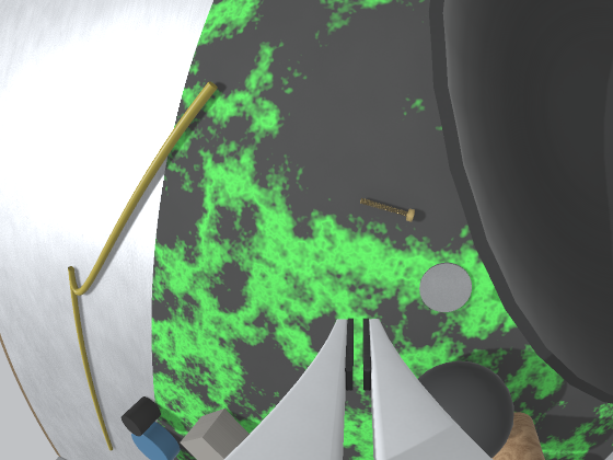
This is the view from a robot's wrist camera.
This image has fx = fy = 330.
1. I need to know: is the cap seen at (141, 416) over 10 centimetres from the camera?
yes
2. distance camera the cube seen at (214, 438)
Give it in cm.
19.5
3. The ball seen at (473, 401) — depth, in cm?
11.0
4. Which is closest to the camera between the surface at (87, 291) and the bolt seen at (389, 208)?
bolt seen at (389, 208)
5. Depth-wise, which is further back, the surface at (600, 159) or the surface at (124, 184)?
surface at (124, 184)
6. What's the distance to the cylinder seen at (524, 457) from the camera position, in cm?
11.4
